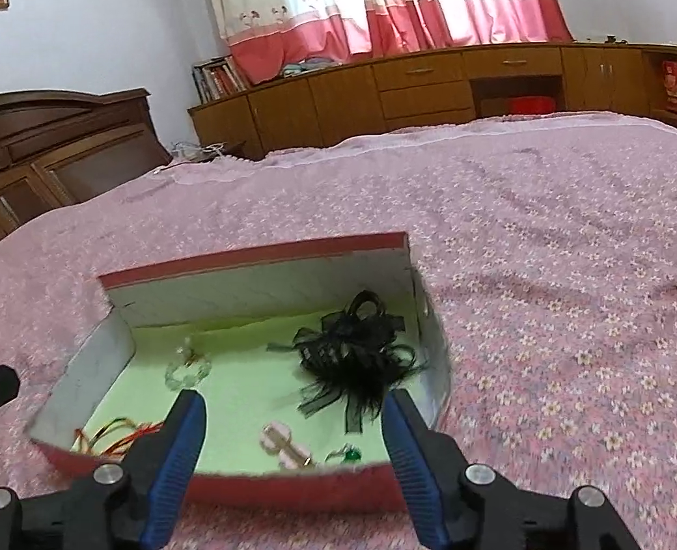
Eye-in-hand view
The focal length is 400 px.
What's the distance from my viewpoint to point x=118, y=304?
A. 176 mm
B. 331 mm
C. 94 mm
B
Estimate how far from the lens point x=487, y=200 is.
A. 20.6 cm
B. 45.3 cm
B
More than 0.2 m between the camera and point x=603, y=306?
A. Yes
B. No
A
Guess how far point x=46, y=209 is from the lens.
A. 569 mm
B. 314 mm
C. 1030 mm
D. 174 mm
C
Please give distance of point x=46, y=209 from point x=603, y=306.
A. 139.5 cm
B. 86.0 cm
A
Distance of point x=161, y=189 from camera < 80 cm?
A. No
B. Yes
A
